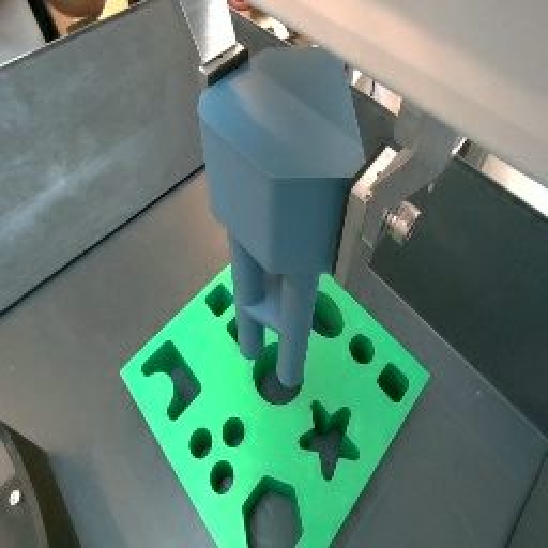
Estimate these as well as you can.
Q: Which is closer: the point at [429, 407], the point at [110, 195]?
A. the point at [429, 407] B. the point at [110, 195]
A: A
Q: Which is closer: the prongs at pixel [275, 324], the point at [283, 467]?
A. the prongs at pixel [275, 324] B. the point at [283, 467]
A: A
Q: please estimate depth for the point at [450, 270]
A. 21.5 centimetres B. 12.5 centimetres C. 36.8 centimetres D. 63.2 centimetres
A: C
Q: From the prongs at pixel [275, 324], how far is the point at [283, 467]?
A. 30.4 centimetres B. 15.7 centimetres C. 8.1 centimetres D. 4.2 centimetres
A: B
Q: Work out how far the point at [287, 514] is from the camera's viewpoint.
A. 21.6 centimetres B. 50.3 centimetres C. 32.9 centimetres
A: C
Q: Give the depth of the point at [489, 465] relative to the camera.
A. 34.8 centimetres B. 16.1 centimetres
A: A
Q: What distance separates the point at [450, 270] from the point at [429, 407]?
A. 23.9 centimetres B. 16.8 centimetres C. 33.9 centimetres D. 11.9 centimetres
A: D
